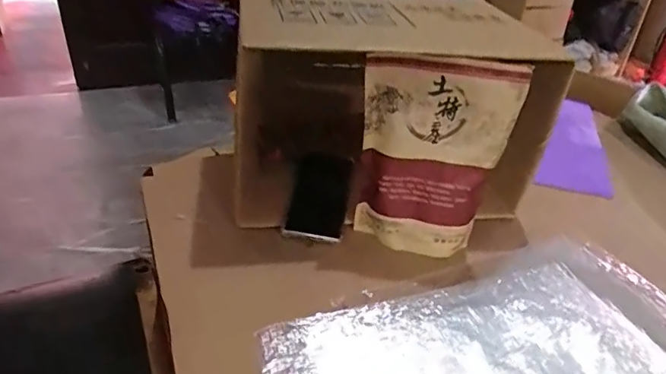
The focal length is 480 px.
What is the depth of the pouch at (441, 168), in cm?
59.5
